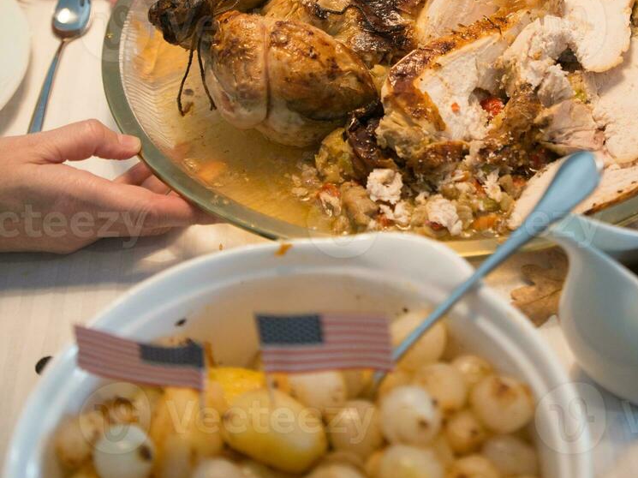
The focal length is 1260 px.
Q: Distance of the glass serving platter at column 269, row 166 from the lens, in mm?
A: 761mm.
Q: How far is the silver spoon at column 533, row 225 away from the american flag toothpick at column 324, row 342, in mm?
A: 114mm.
